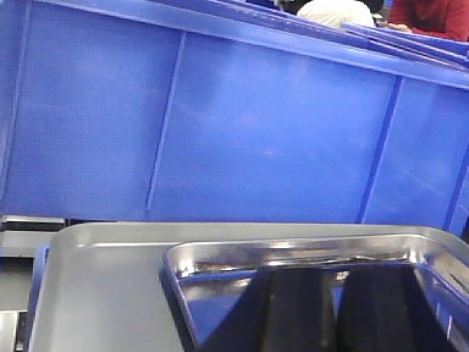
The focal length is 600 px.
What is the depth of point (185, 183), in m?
0.49
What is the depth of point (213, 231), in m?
0.50
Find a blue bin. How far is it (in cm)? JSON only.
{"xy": [141, 110], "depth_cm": 45.6}
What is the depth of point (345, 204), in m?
0.57
